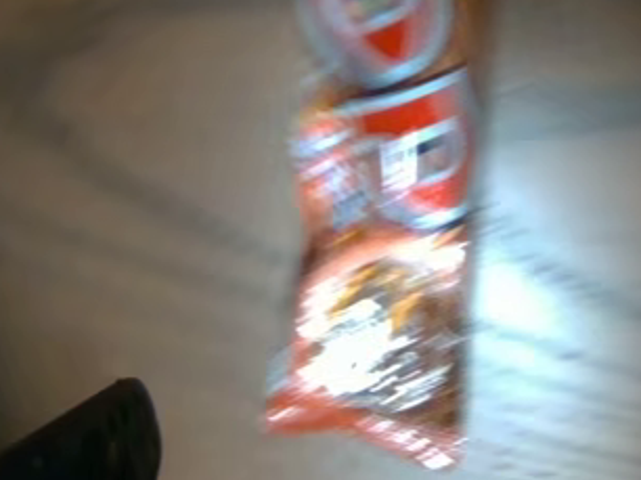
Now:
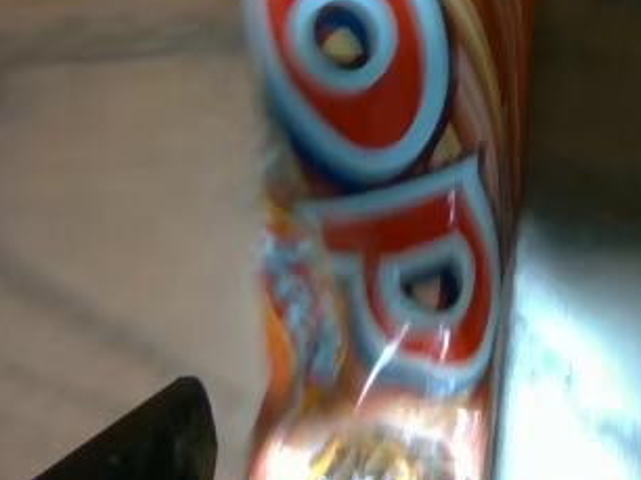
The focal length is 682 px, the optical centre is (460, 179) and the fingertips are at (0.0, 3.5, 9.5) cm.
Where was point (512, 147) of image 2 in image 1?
[487, 63]
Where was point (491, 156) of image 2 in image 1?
[478, 65]
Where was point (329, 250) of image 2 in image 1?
[357, 135]
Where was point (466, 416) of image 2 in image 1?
[452, 249]
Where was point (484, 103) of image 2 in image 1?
[474, 32]
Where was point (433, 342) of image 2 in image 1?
[434, 195]
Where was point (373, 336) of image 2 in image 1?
[388, 194]
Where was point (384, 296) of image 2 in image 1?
[397, 165]
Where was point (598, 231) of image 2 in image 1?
[548, 122]
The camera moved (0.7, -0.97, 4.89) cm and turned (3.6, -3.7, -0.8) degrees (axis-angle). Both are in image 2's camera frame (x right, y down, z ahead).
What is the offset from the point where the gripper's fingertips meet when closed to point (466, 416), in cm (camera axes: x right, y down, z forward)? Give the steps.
In image 1: (452, 249)
Lens distortion: small
Corrected for the turn = (452, 249) rotated by (-3.6, 3.7, 0.8) degrees = (495, 293)
Shift in y = 293 - 416 = -123 px
Pixels from centre = 293 - 179 = 114 px
Depth = (focal length * move down - pixels from centre * move ahead) / shift = (682 * (-0.97) - 114 * 4.89) / (-123) = (-661.54 - 557.46) / (-123) = -1219 / (-123) = 9.9 cm
Right of the camera = (x - centre x) * depth / focal length = (466 - 460) * 9.9 / 682 = 0.1 cm
Down from the camera = (y - centre y) * depth / focal length = (416 - 179) * 9.9 / 682 = 3.4 cm
From the fingertips = (right, down, depth) - fingertips = (0.1, 3.4, 9.9) - (0.0, 3.5, 9.5) = (0.1, -0.1, 0.4) cm
Between the fingers? yes
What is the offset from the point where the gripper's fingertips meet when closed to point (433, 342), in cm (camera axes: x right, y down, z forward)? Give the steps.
In image 1: (434, 195)
Lens distortion: small
Corrected for the turn = (434, 195) rotated by (-3.6, 3.7, 0.8) degrees = (478, 238)
Shift in y = 238 - 342 = -104 px
Pixels from centre = 238 - 179 = 59 px
Depth = (focal length * move down - pixels from centre * move ahead) / shift = (682 * (-0.97) - 59 * 4.89) / (-104) = (-661.54 - 288.51) / (-104) = -950.05 / (-104) = 9.1 cm
Right of the camera = (x - centre x) * depth / focal length = (433 - 460) * 9.1 / 682 = -0.4 cm
Down from the camera = (y - centre y) * depth / focal length = (342 - 179) * 9.1 / 682 = 2.2 cm
From the fingertips = (right, down, depth) - fingertips = (-0.4, 2.2, 9.1) - (0.0, 3.5, 9.5) = (-0.4, -1.3, -0.4) cm
Between the fingers? maybe
